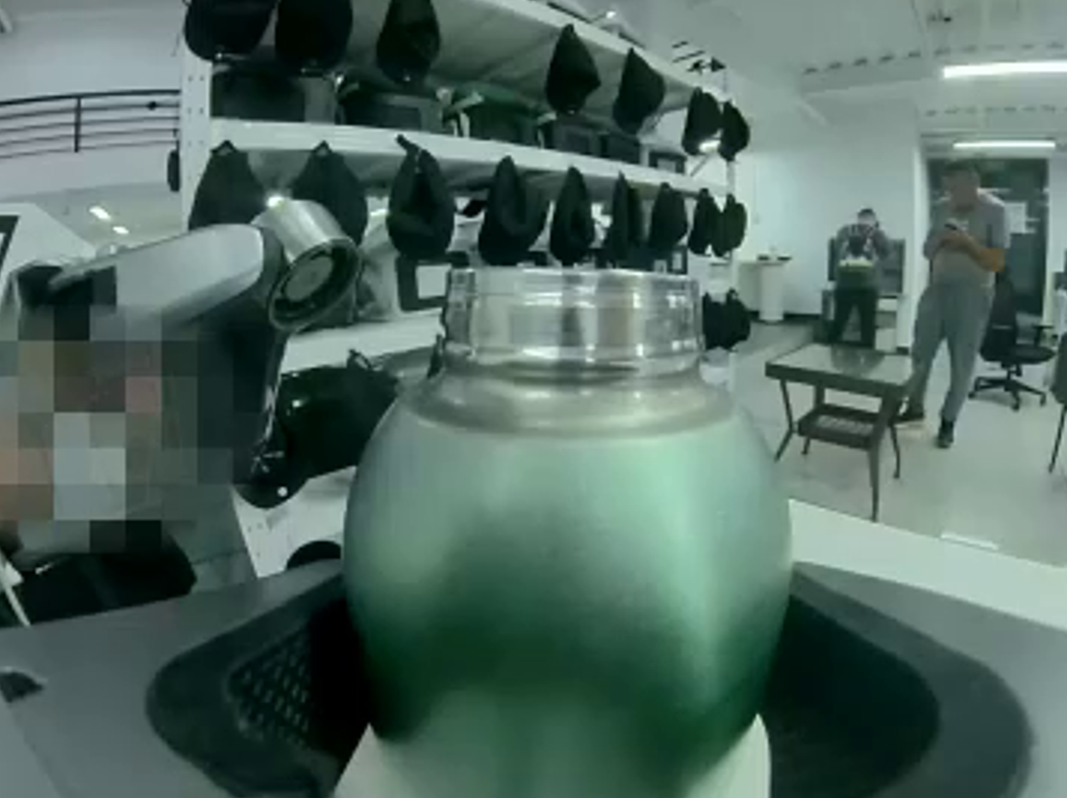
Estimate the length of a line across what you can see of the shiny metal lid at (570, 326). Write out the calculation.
True span ≈ 1.4 cm
Endpoints: (569, 372), (573, 271)
Span in the image = sqrt((573 - 569)^2 + (372 - 271)^2) = 101 px
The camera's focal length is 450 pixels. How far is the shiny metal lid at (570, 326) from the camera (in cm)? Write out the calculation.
Distance = focal length * true span / span in the image = 450 * 1.4 / 101 = 6.2 cm
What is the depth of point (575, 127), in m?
1.41
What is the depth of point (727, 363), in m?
1.98
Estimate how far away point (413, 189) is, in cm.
87.2
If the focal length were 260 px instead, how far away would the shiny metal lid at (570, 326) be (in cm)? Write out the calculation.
Distance = focal length * true span / span in the image = 260 * 1.4 / 101 = 3.6 cm
